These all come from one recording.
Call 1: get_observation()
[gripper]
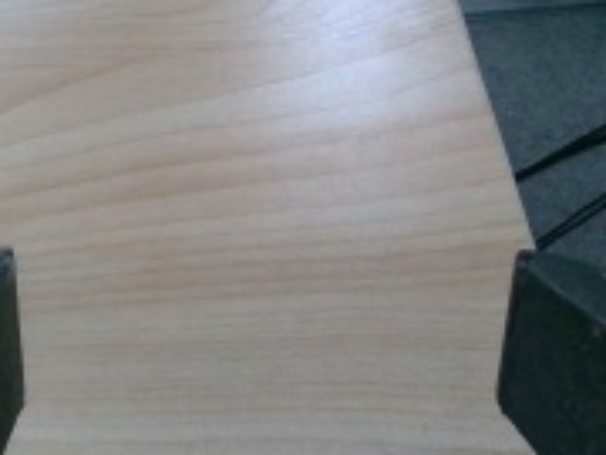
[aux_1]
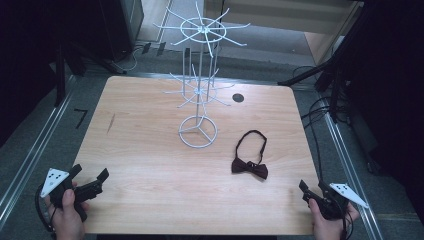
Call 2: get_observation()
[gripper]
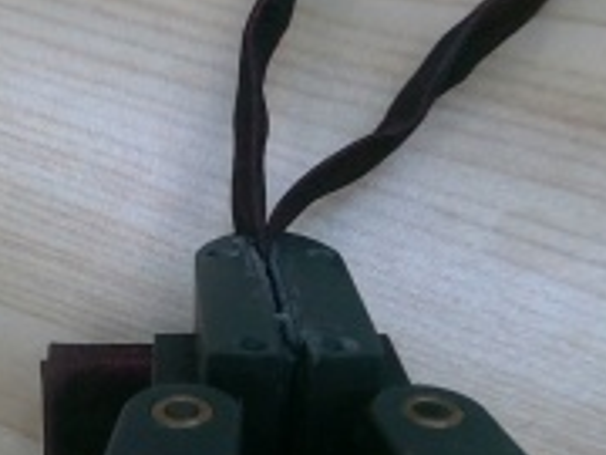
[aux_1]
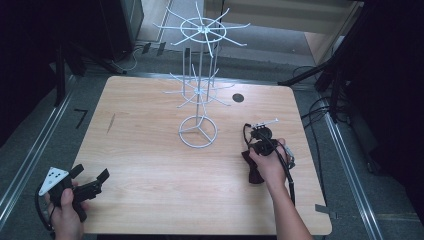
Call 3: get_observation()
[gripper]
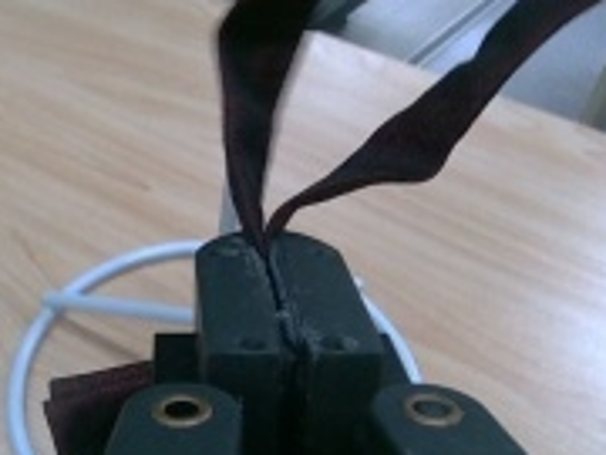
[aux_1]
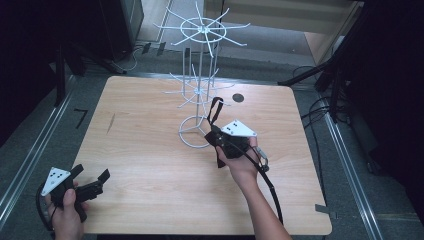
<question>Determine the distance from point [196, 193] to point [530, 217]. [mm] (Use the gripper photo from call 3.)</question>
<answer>146 mm</answer>
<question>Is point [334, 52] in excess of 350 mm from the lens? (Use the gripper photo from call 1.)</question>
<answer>No</answer>
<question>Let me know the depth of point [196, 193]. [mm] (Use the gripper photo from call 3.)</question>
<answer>317 mm</answer>
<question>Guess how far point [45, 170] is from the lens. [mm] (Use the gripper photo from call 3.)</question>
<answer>316 mm</answer>
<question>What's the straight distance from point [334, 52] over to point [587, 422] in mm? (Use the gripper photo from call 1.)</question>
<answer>132 mm</answer>
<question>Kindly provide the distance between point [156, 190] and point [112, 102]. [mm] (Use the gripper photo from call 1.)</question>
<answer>36 mm</answer>
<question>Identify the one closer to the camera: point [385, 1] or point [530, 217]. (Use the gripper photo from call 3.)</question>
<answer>Point [530, 217]</answer>
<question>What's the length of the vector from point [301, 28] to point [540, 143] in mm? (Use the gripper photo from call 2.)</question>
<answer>46 mm</answer>
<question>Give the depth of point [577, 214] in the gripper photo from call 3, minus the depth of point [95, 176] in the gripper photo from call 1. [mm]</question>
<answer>174 mm</answer>
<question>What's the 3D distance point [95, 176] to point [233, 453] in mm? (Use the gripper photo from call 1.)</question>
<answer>78 mm</answer>
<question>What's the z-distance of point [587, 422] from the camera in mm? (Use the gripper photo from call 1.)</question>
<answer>84 mm</answer>
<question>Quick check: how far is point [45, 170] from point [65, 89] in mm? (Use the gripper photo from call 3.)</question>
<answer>72 mm</answer>
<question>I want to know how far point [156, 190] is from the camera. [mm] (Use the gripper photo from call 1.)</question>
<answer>166 mm</answer>
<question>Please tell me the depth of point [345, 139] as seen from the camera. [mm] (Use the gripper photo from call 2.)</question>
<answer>131 mm</answer>
